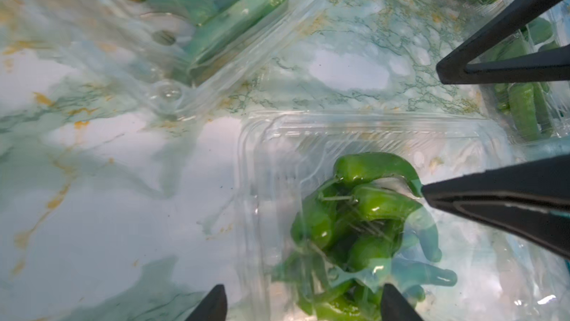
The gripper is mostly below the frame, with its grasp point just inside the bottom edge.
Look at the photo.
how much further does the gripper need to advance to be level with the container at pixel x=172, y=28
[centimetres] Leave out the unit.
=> 12.7
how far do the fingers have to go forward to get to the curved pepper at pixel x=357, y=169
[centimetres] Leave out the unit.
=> 7.0
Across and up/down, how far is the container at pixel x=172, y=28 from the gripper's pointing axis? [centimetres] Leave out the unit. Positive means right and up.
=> -8.9, 9.0
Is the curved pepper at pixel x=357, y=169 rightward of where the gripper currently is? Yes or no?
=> Yes
